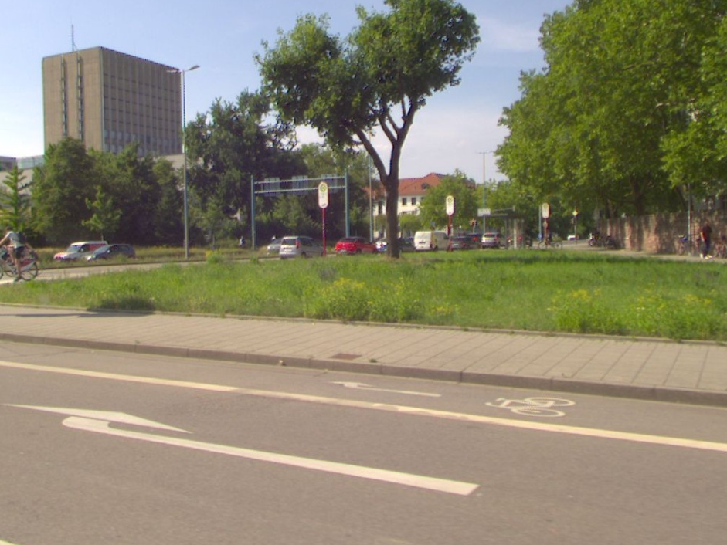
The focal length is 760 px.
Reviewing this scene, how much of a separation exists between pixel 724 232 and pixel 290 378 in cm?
3519

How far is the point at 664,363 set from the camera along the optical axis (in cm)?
941

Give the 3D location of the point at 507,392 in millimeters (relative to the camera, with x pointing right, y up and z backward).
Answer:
(1507, -1233, -8385)

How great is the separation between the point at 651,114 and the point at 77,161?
171 ft

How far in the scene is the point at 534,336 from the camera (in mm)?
11483

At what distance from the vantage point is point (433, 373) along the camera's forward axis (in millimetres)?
9075

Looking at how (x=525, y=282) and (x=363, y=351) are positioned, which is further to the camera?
(x=525, y=282)

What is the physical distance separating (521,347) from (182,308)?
22.6ft

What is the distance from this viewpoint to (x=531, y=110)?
51.9 meters

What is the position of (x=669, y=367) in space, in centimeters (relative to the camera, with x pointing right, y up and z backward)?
(348, -104, -923)

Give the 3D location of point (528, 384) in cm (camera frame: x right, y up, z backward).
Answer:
(177, -118, -860)

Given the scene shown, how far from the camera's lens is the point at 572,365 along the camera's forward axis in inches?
366

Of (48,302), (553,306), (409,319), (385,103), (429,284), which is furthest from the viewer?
(385,103)

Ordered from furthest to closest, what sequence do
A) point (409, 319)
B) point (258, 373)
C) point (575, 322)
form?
point (409, 319) > point (575, 322) > point (258, 373)

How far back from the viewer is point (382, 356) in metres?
10.00

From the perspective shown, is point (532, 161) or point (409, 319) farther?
point (532, 161)

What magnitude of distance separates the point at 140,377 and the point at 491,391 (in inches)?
161

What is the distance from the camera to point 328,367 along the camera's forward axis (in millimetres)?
9662

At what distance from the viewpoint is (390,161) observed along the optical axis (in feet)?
100.0

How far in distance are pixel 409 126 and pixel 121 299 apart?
17.1 meters

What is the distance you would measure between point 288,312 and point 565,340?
480 cm

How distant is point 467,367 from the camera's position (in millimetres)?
9166

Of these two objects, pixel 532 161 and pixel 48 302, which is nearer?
pixel 48 302
